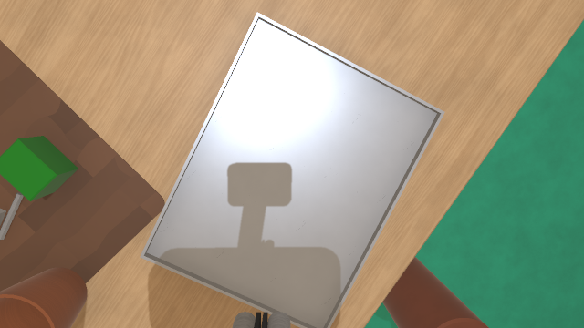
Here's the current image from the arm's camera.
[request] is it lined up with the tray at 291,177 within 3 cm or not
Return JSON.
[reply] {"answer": true}
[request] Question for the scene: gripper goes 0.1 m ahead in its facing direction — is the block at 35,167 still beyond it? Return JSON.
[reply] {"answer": true}
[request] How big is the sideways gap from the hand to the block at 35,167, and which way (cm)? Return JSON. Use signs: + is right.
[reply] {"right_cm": -22.9}
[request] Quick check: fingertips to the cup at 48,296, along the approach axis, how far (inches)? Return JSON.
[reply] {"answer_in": 9.0}
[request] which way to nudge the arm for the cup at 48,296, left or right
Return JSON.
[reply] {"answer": "left"}
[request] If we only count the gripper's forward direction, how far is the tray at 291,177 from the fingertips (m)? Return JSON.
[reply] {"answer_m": 0.311}
